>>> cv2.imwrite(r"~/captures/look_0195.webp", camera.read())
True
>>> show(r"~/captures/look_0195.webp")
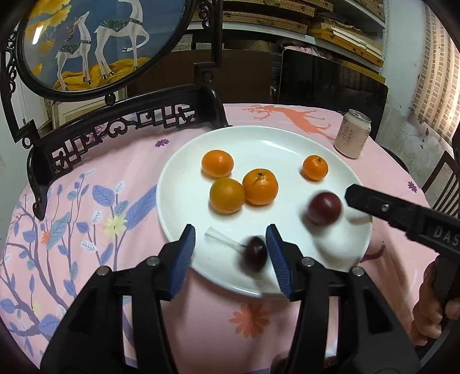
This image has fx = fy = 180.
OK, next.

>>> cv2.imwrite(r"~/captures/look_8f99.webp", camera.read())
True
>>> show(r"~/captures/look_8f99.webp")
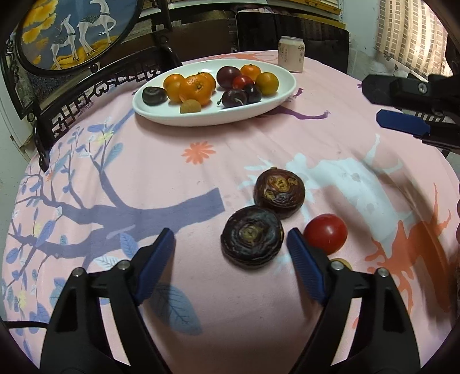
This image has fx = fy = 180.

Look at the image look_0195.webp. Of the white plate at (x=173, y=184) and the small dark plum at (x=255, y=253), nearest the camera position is the small dark plum.
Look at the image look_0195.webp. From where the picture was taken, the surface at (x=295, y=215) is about 0.195m away.
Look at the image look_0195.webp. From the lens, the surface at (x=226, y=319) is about 0.116m away.
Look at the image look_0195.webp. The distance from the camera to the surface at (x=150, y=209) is 0.186m.
